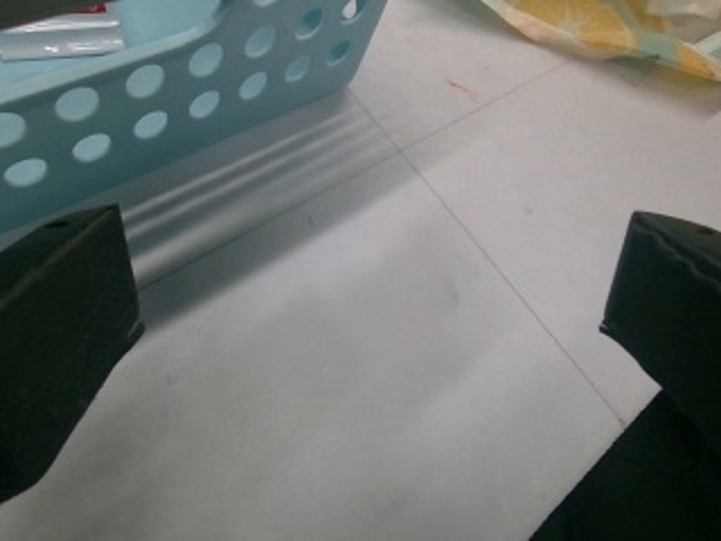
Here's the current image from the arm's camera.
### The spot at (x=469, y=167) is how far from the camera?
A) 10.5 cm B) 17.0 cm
B) 17.0 cm

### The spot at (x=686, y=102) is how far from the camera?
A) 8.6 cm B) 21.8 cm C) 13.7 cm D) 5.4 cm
B) 21.8 cm

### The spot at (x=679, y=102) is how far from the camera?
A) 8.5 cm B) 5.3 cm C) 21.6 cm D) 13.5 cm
C) 21.6 cm

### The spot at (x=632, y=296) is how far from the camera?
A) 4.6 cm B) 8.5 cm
B) 8.5 cm

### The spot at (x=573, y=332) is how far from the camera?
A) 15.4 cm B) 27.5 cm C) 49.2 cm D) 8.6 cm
A) 15.4 cm

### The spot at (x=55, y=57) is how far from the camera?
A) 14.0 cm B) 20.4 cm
A) 14.0 cm

